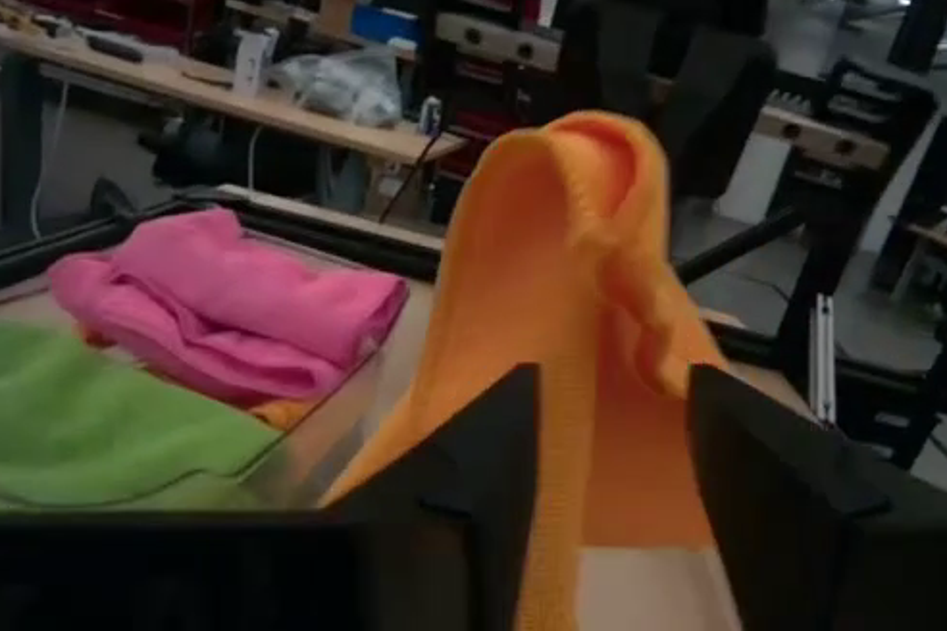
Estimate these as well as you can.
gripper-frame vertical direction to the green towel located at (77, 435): down
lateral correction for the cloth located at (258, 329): left
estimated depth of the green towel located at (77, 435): 26.0 cm
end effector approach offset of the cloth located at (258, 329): 20.6 cm
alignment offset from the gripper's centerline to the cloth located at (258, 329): left 17.6 cm, down 7.7 cm
